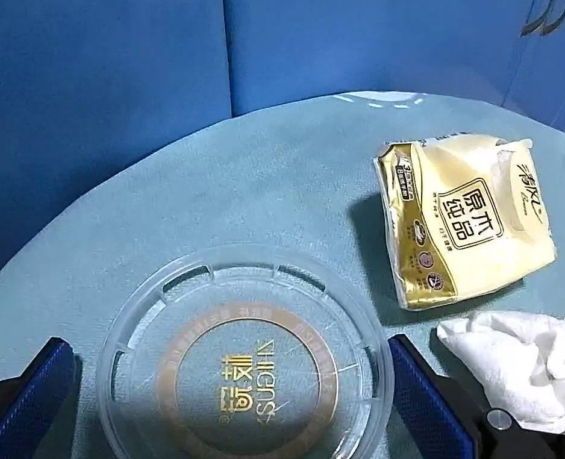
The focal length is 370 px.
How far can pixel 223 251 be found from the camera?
139 millimetres

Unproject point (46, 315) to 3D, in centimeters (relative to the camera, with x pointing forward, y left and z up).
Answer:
(11.7, 8.8, -3.2)

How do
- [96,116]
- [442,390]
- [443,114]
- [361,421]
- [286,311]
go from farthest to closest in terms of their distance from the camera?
1. [443,114]
2. [96,116]
3. [286,311]
4. [361,421]
5. [442,390]

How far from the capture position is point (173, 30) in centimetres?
14.1

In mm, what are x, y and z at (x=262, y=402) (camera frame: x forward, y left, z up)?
(106, 5, -53)

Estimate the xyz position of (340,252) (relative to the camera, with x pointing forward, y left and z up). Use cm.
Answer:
(14.0, -2.2, -0.8)

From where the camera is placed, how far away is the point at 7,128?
124 mm

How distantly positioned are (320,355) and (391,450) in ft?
0.132

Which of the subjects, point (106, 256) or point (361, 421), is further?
point (106, 256)

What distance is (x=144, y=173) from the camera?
16.5cm

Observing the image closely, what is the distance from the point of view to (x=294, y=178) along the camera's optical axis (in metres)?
0.164

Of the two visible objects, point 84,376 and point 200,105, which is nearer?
point 84,376

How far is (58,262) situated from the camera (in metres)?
0.132

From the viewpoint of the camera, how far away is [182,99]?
17.2 cm

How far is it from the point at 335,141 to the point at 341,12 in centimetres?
7.7

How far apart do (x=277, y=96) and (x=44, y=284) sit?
0.157 meters

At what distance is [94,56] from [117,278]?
0.305 feet

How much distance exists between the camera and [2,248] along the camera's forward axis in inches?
6.49

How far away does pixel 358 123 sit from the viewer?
0.632 ft

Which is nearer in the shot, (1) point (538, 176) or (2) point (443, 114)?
(1) point (538, 176)

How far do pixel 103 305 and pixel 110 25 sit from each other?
112 mm

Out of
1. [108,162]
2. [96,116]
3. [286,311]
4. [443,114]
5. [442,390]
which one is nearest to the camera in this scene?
[442,390]

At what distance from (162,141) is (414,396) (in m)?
0.164
